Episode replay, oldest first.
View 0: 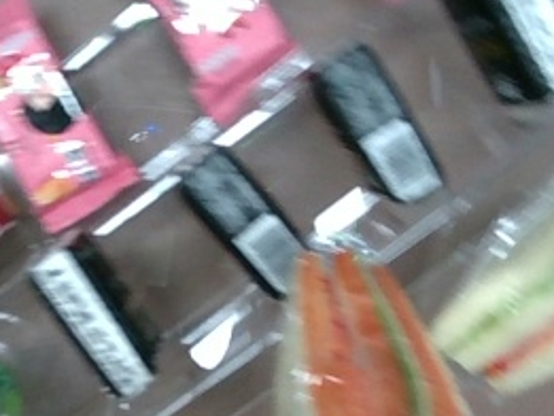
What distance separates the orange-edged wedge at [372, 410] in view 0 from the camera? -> 276 millimeters.
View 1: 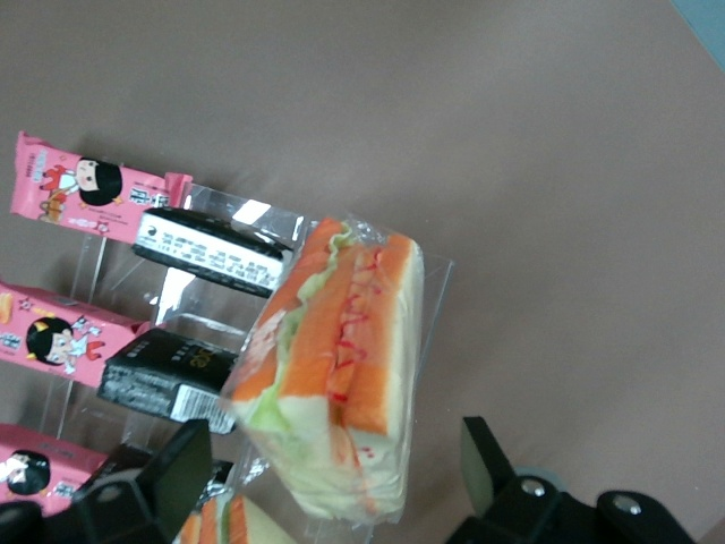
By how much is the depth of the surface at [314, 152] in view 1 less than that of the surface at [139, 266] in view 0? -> 138 millimeters.
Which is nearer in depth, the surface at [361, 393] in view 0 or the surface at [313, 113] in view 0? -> The surface at [361, 393] in view 0.
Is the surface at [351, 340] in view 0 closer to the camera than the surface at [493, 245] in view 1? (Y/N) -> Y.
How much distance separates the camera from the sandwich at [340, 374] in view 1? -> 117 millimeters.
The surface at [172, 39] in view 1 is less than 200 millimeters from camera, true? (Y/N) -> N.
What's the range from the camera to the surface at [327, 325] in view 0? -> 320 millimeters.
